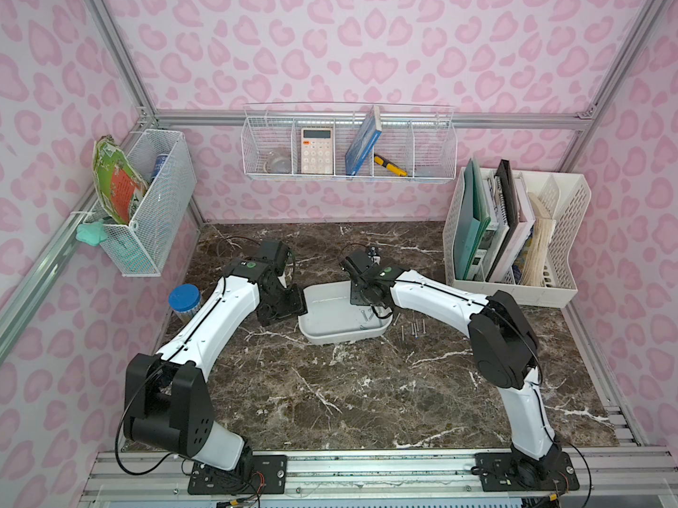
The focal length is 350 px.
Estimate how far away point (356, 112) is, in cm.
96.9
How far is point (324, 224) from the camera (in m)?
1.237
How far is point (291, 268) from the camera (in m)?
1.110
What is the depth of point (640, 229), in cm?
84.6
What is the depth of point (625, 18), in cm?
80.6
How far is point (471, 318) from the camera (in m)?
0.547
